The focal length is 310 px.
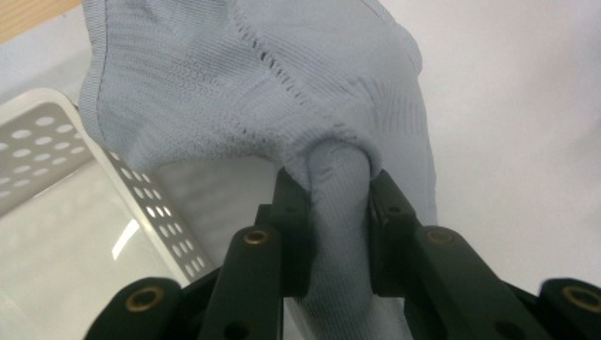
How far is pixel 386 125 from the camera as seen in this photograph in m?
0.111

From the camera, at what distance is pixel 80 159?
23.4 centimetres

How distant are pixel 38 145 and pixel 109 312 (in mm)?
199

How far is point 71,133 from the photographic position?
20.3 cm

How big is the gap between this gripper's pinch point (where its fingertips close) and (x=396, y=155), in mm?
31

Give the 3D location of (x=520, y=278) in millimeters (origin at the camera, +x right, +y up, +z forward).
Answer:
(194, -95, 268)

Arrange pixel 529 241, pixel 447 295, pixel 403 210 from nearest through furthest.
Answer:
pixel 447 295
pixel 403 210
pixel 529 241

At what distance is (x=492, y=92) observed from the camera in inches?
11.00

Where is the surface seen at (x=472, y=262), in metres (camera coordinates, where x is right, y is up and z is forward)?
(0.035, -0.019, 0.062)

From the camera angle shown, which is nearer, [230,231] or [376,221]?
[376,221]

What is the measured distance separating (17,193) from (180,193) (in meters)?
0.114

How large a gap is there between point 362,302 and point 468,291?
0.037 metres

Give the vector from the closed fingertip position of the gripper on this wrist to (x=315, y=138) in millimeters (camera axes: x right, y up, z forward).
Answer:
(-5, 17, -25)

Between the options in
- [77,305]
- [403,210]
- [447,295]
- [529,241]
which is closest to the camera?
[447,295]

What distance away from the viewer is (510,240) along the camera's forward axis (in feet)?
0.886

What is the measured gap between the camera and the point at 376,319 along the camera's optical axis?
87 millimetres

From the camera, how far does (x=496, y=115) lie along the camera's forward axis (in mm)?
278

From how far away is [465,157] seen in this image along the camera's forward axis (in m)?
0.272

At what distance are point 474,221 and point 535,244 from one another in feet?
0.198

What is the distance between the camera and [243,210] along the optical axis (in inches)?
9.99

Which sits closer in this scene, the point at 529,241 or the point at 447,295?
the point at 447,295

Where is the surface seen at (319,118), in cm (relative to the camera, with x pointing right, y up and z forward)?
(0.5, 1.5, 8.9)

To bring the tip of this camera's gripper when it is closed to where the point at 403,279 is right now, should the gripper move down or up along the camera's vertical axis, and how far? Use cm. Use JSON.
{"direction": "down", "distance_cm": 2.1}

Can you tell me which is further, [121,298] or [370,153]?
[370,153]

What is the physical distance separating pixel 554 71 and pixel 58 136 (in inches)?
16.22

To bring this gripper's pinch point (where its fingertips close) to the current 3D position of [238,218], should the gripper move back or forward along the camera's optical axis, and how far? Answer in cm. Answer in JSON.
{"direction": "forward", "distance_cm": 13.9}

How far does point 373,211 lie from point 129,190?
0.466ft
